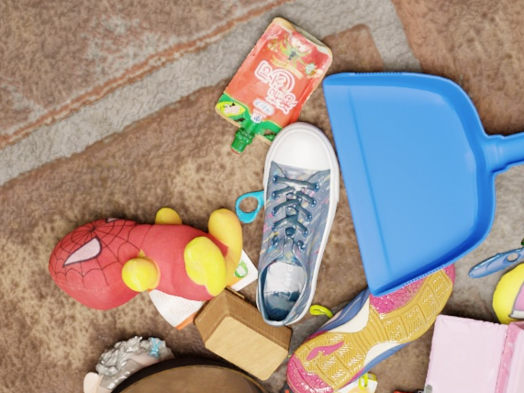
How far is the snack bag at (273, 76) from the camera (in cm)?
92.9
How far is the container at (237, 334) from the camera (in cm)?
99.9
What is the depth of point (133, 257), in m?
0.89
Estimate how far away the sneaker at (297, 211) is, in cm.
94.1
